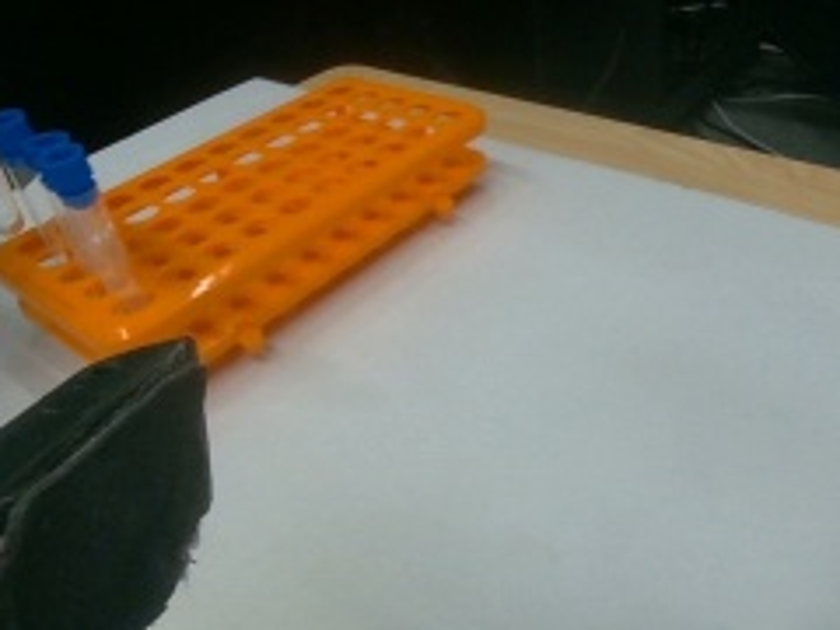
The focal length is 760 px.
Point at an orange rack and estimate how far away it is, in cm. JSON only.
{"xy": [281, 204], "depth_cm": 37.1}
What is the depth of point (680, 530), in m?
0.261
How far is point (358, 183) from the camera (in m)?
0.380
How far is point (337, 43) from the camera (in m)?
1.548
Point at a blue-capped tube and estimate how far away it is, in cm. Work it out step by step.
Pixel: (89, 236)
Edge pixels: (54, 144), (117, 300)
Apparent span = sqrt((117 - 54)^2 + (300 - 144)^2) = 168 px
Physical span: about 6.6 cm
Distance = focal length * physical span / apparent span = 760 * 6.6 / 168 = 29.9 cm
